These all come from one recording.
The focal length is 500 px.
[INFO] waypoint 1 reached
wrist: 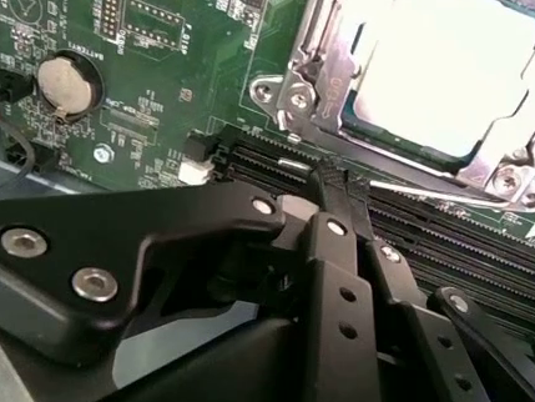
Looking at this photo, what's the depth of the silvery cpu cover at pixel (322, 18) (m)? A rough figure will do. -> Close to 0.14 meters.
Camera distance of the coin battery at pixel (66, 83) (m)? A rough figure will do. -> I'd say 0.17 meters.
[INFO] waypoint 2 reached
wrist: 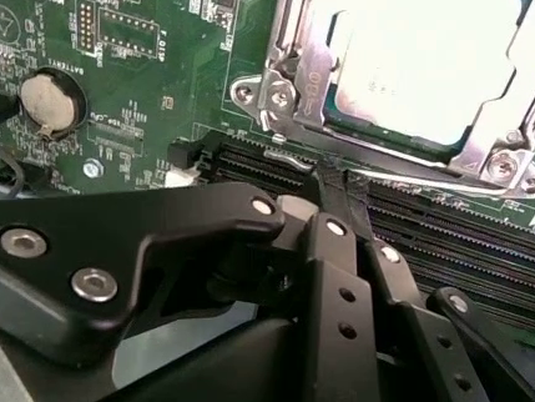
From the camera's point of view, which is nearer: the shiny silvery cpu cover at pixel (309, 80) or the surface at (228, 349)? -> The surface at (228, 349), by the look of it.
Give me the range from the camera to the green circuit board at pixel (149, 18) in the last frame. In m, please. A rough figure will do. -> That's 0.16 meters.
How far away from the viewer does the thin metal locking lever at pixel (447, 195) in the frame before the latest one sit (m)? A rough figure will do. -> Approximately 0.16 meters.
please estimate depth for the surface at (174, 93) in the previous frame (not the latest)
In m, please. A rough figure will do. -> Roughly 0.17 meters.
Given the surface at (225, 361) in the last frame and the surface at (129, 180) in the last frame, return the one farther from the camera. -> The surface at (129, 180) in the last frame, I'd say.
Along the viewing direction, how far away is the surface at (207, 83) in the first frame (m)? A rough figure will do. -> That's 0.17 meters.
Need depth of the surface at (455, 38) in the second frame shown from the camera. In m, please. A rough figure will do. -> Depth: 0.13 meters.
